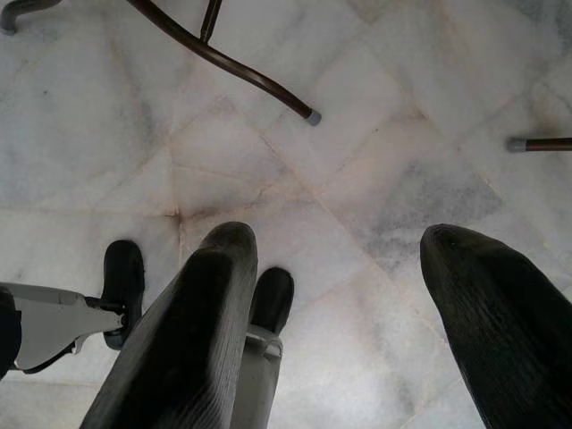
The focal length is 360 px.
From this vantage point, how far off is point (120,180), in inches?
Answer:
27.2 inches
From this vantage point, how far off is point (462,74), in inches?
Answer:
26.7 inches
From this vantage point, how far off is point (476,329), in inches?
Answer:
2.8 inches
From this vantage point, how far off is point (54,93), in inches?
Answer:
28.0 inches
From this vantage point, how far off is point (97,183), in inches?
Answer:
27.3 inches
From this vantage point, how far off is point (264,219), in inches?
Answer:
26.4 inches
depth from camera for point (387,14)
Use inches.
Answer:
27.1 inches
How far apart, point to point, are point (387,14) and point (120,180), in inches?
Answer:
23.9 inches
